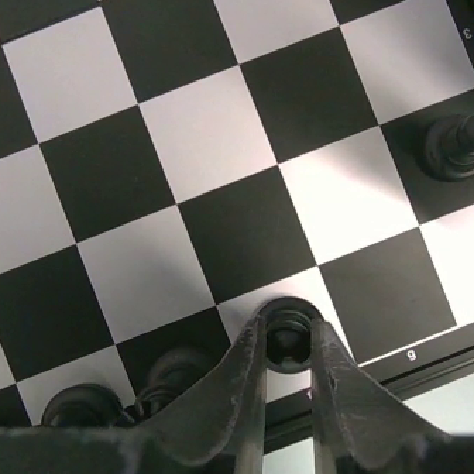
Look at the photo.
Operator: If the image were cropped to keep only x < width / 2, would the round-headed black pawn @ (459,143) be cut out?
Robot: yes
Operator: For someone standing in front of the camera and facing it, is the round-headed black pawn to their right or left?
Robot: left
